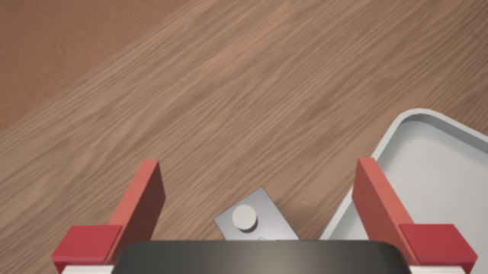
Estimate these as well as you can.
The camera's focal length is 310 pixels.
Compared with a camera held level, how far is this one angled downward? 65 deg
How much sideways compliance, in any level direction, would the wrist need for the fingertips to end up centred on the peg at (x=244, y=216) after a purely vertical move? 20mm
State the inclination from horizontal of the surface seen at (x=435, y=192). 0 deg
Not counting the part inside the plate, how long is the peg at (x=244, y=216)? 28mm
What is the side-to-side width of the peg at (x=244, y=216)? 21mm
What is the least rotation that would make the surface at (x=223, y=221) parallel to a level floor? 0 deg
